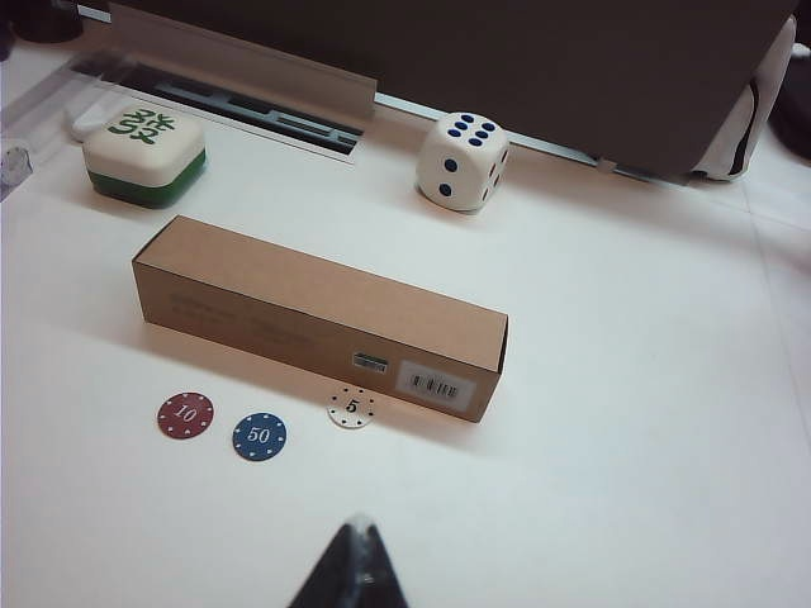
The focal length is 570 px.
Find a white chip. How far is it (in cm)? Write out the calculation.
Position in the image: (352, 408)
Edges: (327, 406), (372, 410)
Apparent size = √((372 - 327)² + (410 - 406)²) = 45 px
Real size ≈ 3.6 cm
Depth = focal length · real size / apparent size = 570 · 3.6 / 45 = 45.6 cm
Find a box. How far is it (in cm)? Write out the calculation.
Position in the image: (318, 313)
Edges: (135, 259), (501, 371)
Apparent size = √((501 - 135)² + (371 - 259)²) = 383 px
Real size ≈ 28.9 cm
Depth = focal length · real size / apparent size = 570 · 28.9 / 383 = 43.0 cm
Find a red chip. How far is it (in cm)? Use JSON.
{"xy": [185, 413], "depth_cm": 43.3}
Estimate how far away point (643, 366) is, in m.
0.550
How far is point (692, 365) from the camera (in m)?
0.563
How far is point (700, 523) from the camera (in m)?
0.447
